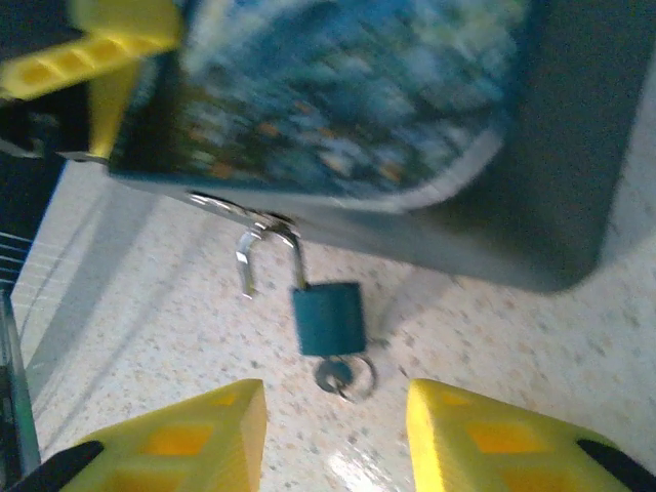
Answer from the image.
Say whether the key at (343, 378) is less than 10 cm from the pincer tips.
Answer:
yes
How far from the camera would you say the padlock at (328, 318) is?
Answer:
The padlock at (328, 318) sits about 13.3 cm away.
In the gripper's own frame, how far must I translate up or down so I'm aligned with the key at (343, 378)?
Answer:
Move 3.5 cm down.
